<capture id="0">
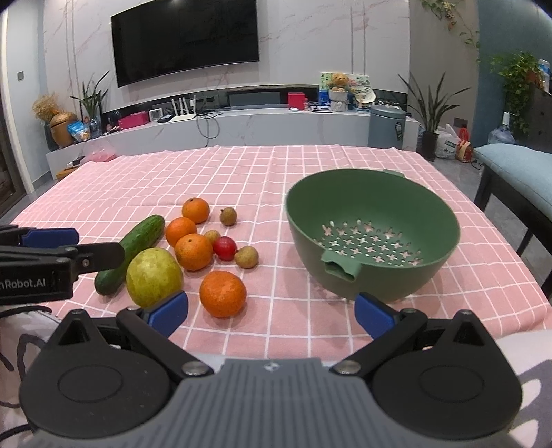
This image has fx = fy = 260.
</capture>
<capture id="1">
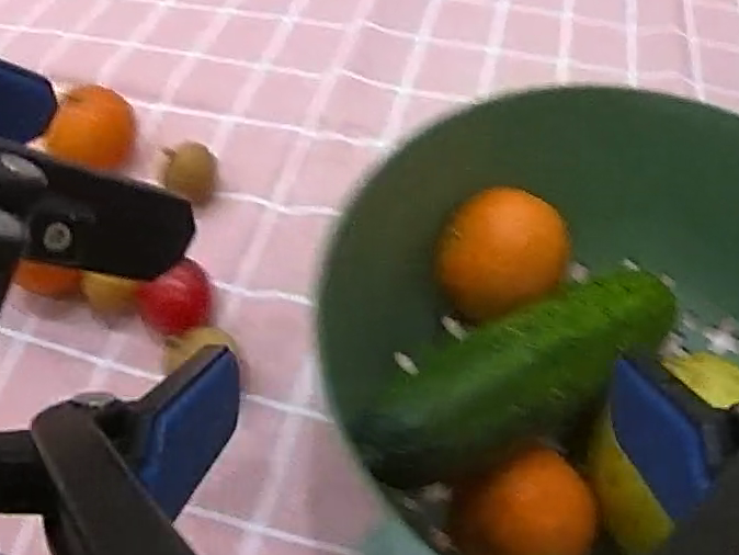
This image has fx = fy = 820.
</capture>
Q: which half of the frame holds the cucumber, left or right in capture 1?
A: right
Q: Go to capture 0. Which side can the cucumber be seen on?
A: left
